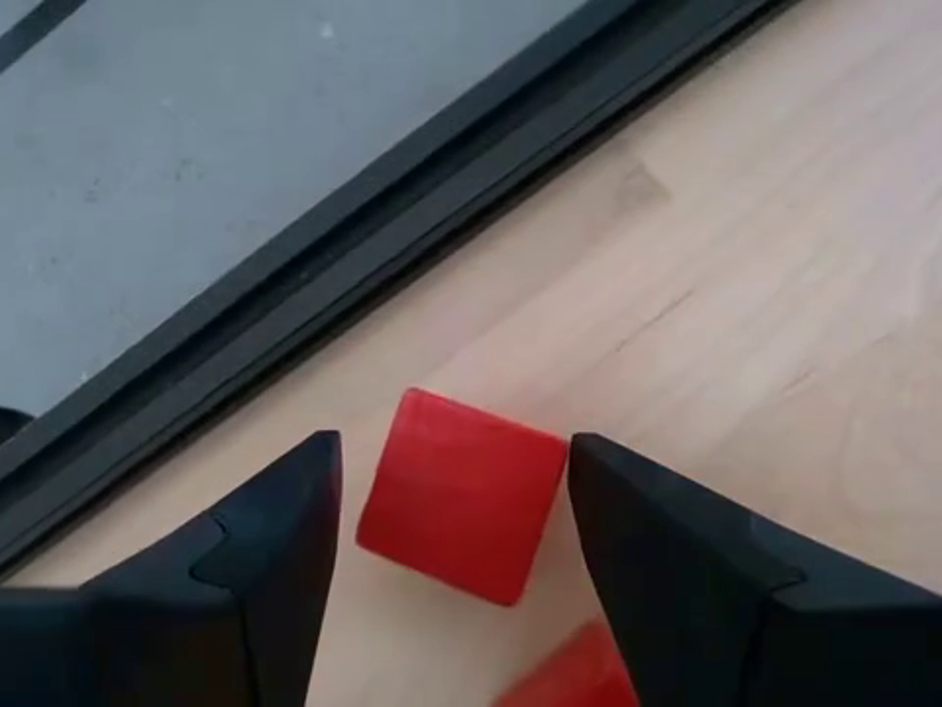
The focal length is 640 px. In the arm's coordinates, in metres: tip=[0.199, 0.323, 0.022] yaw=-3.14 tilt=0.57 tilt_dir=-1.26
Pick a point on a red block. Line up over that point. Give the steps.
Red block: at (462, 491)
Where the gripper would land: (456, 471)
Error right in the picture ~ 0.002 m
Error up in the picture ~ -0.003 m
Picture right, in the arm's axes = (cos(yaw), sin(yaw)) = (cos(-3.14), sin(-3.14)) = (-1.000, -0.002)
Picture up, in the arm's axes = (-sin(yaw), cos(yaw)) = (0.002, -1.000)
Move = error right * picture right + error up * picture up = 0.002 * (-1.000, -0.002) + (-0.003) * (0.002, -1.000) = (-0.002, 0.003) m
Goal = tip + move = (0.199, 0.323) + (-0.002, 0.003) = (0.197, 0.326) m
Length of the move = sqrt((-0.002)**2 + 0.003**2) = 0.004 m
Lined up already (within 0.02 m)? 0.004 < 0.02, so yes
